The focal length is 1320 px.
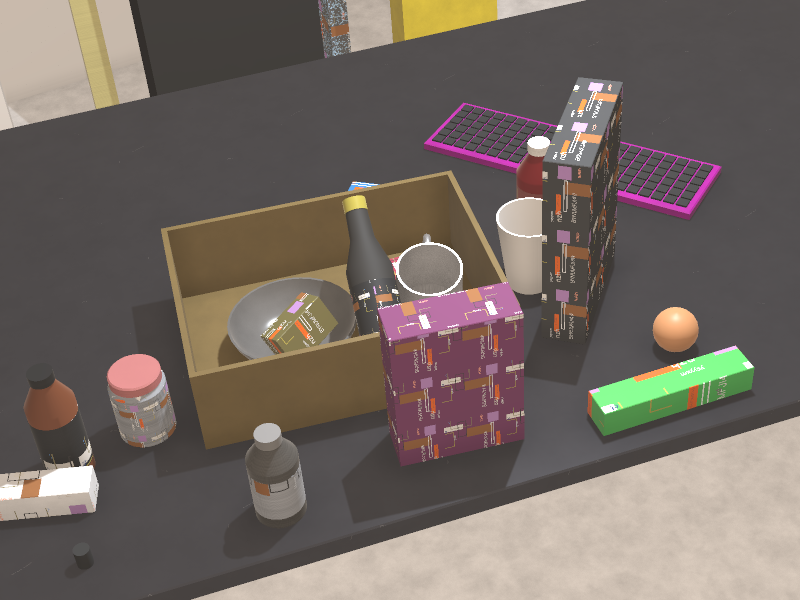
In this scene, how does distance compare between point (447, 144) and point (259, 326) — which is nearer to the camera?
point (259, 326)

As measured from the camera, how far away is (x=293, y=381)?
5.117 feet

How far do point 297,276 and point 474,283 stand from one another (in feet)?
0.824

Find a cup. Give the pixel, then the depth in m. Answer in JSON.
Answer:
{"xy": [520, 247], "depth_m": 1.712}

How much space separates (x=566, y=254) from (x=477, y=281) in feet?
0.581

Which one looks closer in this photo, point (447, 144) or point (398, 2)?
point (447, 144)

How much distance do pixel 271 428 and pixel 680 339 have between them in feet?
1.754

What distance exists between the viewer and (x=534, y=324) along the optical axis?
1728 millimetres

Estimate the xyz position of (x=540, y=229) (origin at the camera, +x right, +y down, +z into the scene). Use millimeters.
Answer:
(190, -95, 1780)

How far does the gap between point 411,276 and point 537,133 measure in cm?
44.1

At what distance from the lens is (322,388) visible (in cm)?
157.9

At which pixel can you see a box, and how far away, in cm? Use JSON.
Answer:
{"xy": [300, 325], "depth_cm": 161.0}

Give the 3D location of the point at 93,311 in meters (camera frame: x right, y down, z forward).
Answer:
(-0.421, 0.016, 1.808)

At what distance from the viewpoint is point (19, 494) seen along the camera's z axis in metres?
1.508

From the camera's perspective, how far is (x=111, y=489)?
61.17 inches

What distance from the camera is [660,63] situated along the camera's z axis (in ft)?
7.247

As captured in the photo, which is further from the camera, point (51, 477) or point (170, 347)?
point (170, 347)

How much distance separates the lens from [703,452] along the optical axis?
2774mm

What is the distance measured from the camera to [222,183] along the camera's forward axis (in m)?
2.023
